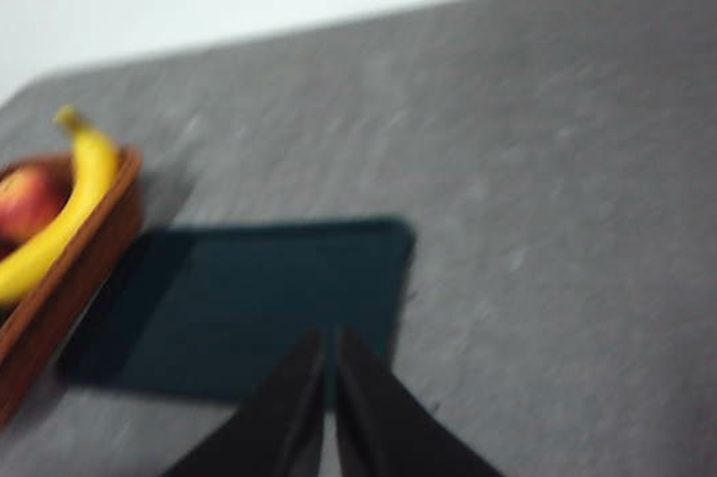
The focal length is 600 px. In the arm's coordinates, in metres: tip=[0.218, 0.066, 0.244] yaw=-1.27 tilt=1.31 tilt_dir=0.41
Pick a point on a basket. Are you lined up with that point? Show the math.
Basket: pixel (8, 327)
Where the gripper would land if it went straight down: below the image
Offset right in the image ~ -0.300 m
Offset up in the image ~ 0.214 m
Image right, in the arm's axes = (cos(yaw), sin(yaw)) = (cos(-1.27), sin(-1.27)) = (0.296, -0.955)
Image up, in the arm's axes = (-sin(yaw), cos(yaw)) = (0.955, 0.296)
Move = offset right * image right + offset up * image up = -0.300 * (0.296, -0.955) + 0.214 * (0.955, 0.296) = (0.116, 0.350) m
Target = tip + move = (0.218, 0.066) + (0.116, 0.350) = (0.334, 0.416) m
Distance to move = sqrt(0.116**2 + 0.350**2) = 0.369 m
Lined up (within 0.02 m)? 0.369 >= 0.02, so no
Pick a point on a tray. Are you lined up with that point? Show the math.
Tray: pixel (250, 305)
Where the gripper would land if it went straight down: below the image
Offset right in the image ~ -0.142 m
Offset up in the image ~ 0.236 m
Image right, in the arm's axes = (cos(yaw), sin(yaw)) = (cos(-1.27), sin(-1.27)) = (0.296, -0.955)
Image up, in the arm's axes = (-sin(yaw), cos(yaw)) = (0.955, 0.296)
Move = offset right * image right + offset up * image up = -0.142 * (0.296, -0.955) + 0.236 * (0.955, 0.296) = (0.183, 0.205) m
Target = tip + move = (0.218, 0.066) + (0.183, 0.205) = (0.401, 0.271) m
Distance to move = sqrt(0.183**2 + 0.205**2) = 0.275 m
Lined up (within 0.02 m)? 0.275 >= 0.02, so no
